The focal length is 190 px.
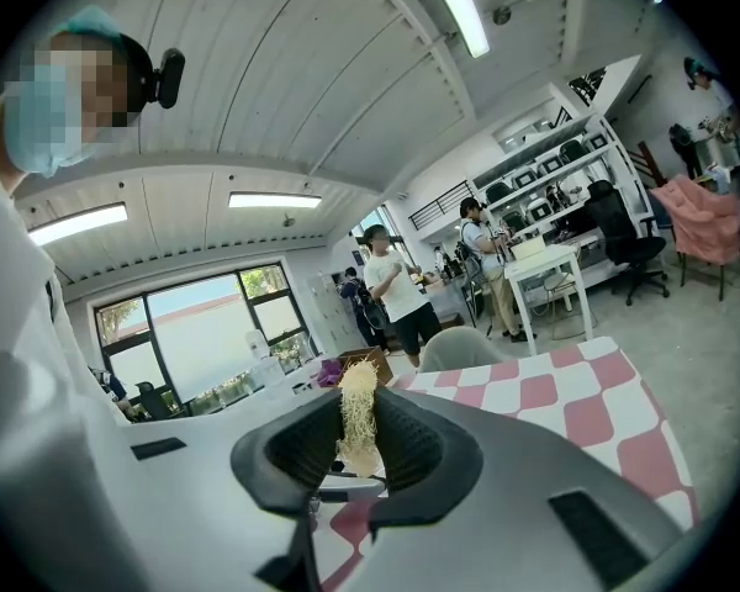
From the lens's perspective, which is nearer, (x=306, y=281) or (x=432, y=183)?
(x=306, y=281)

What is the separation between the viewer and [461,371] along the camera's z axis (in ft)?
1.416

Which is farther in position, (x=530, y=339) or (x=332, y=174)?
(x=332, y=174)

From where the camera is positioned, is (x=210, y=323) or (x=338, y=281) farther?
(x=338, y=281)

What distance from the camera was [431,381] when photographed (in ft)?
1.505

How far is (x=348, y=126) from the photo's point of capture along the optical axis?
1490 mm

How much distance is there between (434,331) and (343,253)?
3666 millimetres

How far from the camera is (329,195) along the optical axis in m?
2.897

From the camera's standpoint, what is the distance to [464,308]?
3133 mm

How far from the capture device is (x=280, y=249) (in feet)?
11.495

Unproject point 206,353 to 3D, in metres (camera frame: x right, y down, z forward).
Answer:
(-2.669, 0.951, 2.374)

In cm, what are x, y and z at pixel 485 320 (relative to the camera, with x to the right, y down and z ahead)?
(181.8, 37.8, 268.7)

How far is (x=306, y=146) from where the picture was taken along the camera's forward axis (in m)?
1.715

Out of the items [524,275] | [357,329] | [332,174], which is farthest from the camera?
[357,329]

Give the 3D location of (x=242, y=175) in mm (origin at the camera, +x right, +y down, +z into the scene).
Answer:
(-1440, -1378, 1639)

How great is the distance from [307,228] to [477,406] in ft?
13.278

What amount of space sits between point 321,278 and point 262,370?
194.4 centimetres

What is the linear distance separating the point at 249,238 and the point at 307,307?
170.7 cm

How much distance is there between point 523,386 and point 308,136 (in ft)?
8.187

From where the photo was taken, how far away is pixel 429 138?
7.608 ft

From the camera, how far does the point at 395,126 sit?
6.211 ft

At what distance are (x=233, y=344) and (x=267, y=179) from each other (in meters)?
2.686

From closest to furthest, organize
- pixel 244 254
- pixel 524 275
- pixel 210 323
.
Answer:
pixel 524 275 → pixel 210 323 → pixel 244 254
